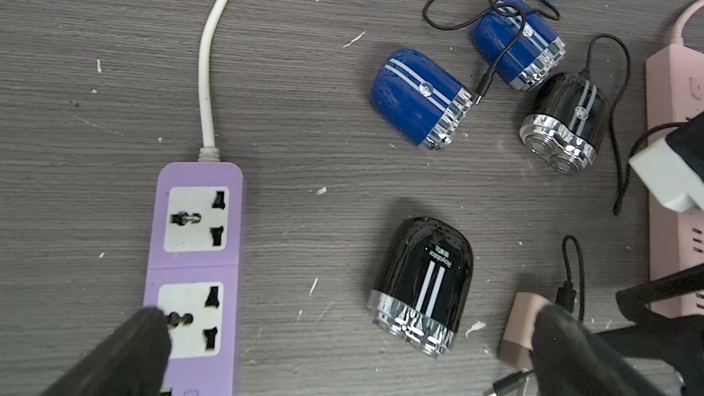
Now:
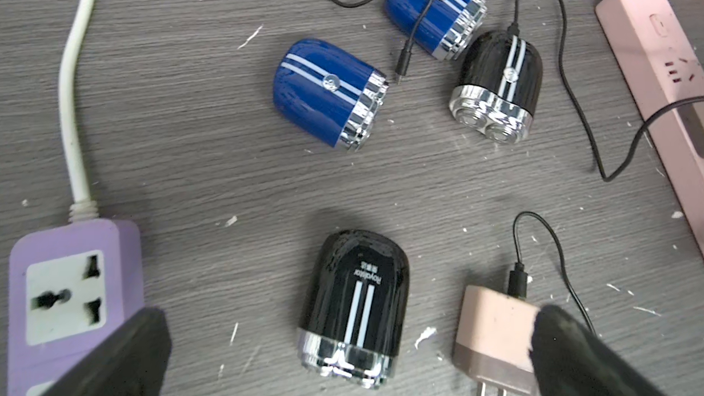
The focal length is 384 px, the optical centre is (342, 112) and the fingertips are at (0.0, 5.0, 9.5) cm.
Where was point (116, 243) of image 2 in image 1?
[240, 185]
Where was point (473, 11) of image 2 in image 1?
[553, 52]
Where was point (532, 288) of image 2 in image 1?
[575, 308]
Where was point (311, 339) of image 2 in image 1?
[387, 300]
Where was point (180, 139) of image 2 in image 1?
[287, 113]
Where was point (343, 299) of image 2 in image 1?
[417, 273]
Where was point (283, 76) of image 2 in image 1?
[385, 76]
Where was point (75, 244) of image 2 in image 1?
[209, 178]
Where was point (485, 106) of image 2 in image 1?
[556, 136]
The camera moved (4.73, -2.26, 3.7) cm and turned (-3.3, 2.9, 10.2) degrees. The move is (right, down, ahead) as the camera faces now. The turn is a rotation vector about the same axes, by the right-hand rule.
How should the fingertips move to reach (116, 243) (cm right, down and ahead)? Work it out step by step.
In image 1: (240, 185)
Lens distortion: small
Without the rotation = (240, 185) rotated by (3.3, -2.9, -10.2) degrees = (233, 182)
Shift in x = 233 − 116 = 117 px
Pixels from centre = 233 − 342 = -109 px
Depth = (focal length × move right − pixels from centre × move ahead) / shift = (384 × 4.73 − (-109) × 3.7) / 117 = (1816.32 − (-403.3)) / 117 = 2219.62 / 117 = 19.0 cm
Right of the camera ≈ -11.2 cm
Down from the camera ≈ 6.1 cm
Offset = (right, down, depth) − fingertips = (-11.2, 6.1, 19.0) − (0.0, 5.0, 9.5) = (-11.2, 1.1, 9.5) cm
Between the fingers? no
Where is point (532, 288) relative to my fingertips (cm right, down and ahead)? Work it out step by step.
In image 1: (575, 308)
Lens distortion: small
Without the rotation = (575, 308) rotated by (3.3, -2.9, -10.2) degrees = (571, 236)
Shift in y = 236 − 288 = -52 px
Pixels from centre = 236 − 112 = 124 px
Depth = (focal length × move down − pixels from centre × move ahead) / shift = (384 × (-2.26) − 124 × 3.7) / (-52) = (-867.84 − 458.8) / (-52) = -1326.64 / (-52) = 25.5 cm
Right of the camera ≈ 12.6 cm
Down from the camera ≈ 11.0 cm
Offset = (right, down, depth) − fingertips = (12.6, 11.0, 25.5) − (0.0, 5.0, 9.5) = (12.6, 6.0, 16.0) cm
Between the fingers? no
